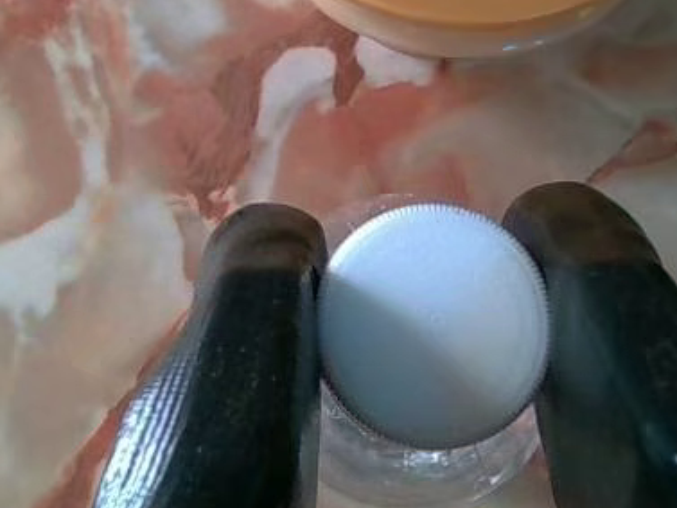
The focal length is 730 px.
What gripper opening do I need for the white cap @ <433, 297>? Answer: 26 millimeters.
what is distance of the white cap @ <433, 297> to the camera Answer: 82 millimeters.
